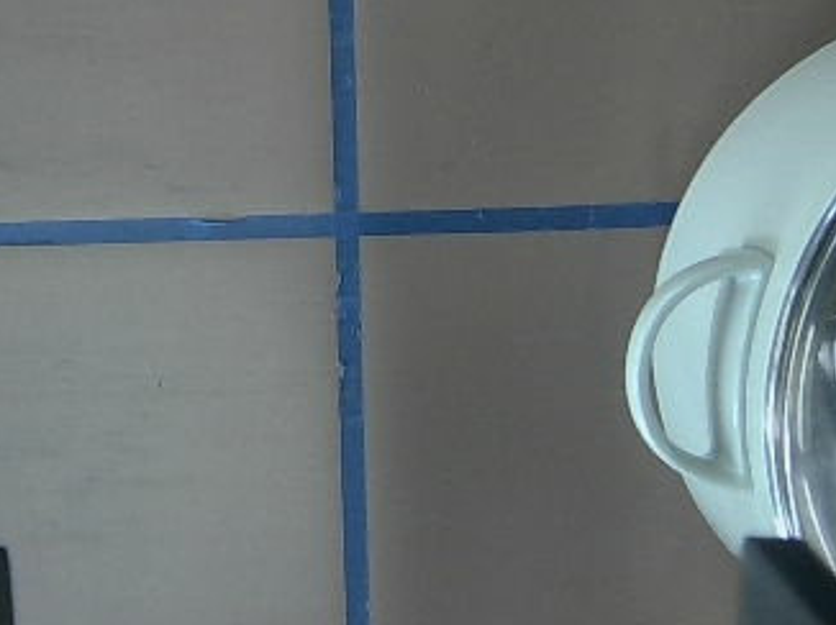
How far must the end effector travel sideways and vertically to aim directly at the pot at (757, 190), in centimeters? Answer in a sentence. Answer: Adjust 14.5 centimeters right and 1.8 centimeters up.
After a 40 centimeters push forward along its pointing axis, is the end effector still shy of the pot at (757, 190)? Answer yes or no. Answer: No.
